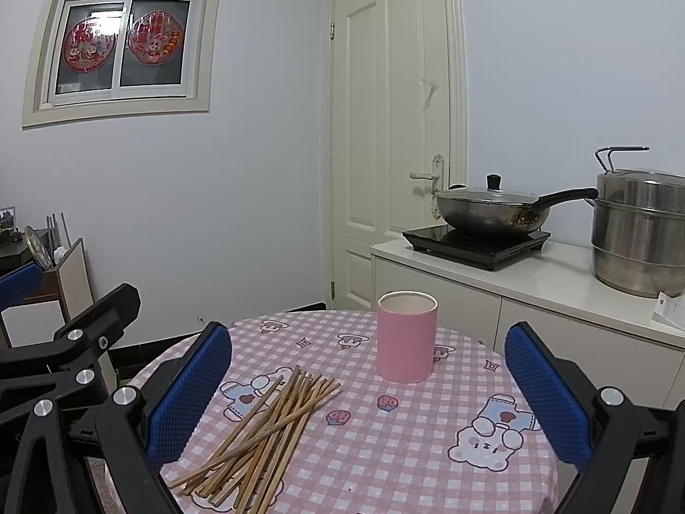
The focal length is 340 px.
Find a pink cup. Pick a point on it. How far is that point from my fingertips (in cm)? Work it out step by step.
Where the fingertips would meet: at (369, 322), depth ≈ 12.9 cm
Pink cup: at (406, 335), depth ≈ 41.2 cm
Ahead = object depth - fingertip depth = 41.2 - 12.9 = 28.3 cm
Right of the fingertips ≈ 4.8 cm
Down from the fingertips ≈ 9.9 cm
Distance = √(ahead² + right² + down²) = √(28.3² + 4.8² + 9.9²) = 30.4 cm
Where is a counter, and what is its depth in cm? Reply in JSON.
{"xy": [562, 288], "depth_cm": 57.7}
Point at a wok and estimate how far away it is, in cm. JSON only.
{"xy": [490, 211], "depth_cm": 74.7}
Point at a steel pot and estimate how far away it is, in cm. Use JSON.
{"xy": [644, 233], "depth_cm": 49.1}
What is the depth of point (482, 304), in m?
0.644
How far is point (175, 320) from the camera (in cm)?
155.5
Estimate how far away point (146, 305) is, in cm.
144.9
